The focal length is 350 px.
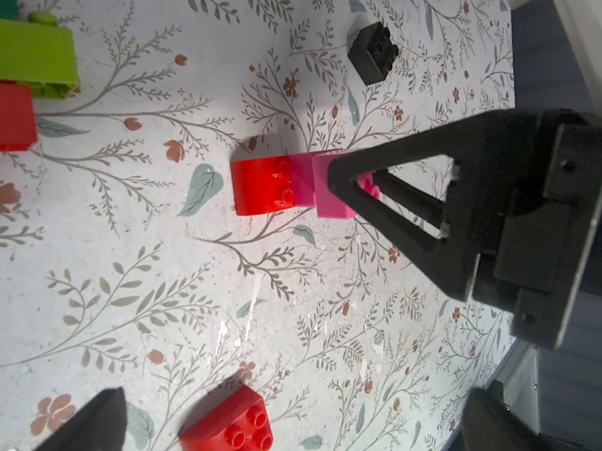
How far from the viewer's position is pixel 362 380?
318 mm

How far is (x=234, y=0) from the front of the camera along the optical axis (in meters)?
0.206

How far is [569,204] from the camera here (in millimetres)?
103

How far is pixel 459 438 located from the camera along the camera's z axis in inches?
18.19

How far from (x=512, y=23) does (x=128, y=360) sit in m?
0.699

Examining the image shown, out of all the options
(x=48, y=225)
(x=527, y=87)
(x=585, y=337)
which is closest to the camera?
(x=48, y=225)

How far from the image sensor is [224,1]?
7.94 inches

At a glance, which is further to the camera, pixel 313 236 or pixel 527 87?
pixel 527 87

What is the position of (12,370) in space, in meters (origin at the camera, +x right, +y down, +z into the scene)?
(-0.123, 0.057, 0.147)

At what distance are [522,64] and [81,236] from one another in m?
0.685

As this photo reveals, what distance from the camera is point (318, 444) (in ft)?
0.927

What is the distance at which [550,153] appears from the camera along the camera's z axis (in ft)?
0.360

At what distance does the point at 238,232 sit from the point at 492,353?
1.583 feet

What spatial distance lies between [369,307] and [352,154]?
0.185 metres

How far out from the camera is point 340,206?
194 mm

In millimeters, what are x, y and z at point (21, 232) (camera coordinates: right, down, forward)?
(-119, 3, 144)

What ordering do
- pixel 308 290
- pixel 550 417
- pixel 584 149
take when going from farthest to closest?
pixel 550 417 → pixel 308 290 → pixel 584 149

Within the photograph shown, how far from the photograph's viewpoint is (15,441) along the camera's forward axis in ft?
0.489

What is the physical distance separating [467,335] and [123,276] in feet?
1.449

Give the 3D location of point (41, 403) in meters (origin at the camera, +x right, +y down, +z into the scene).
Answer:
(-0.116, 0.074, 0.155)

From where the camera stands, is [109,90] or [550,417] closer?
[109,90]

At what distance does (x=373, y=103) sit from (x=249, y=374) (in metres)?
0.228

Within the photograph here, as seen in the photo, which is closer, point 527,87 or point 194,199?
point 194,199
